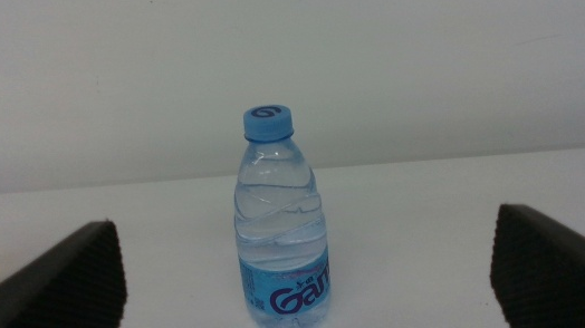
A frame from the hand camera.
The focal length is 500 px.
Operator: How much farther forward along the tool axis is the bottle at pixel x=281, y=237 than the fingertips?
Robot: 17.9 cm
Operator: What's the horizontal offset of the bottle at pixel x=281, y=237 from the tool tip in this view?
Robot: left: 1.1 cm
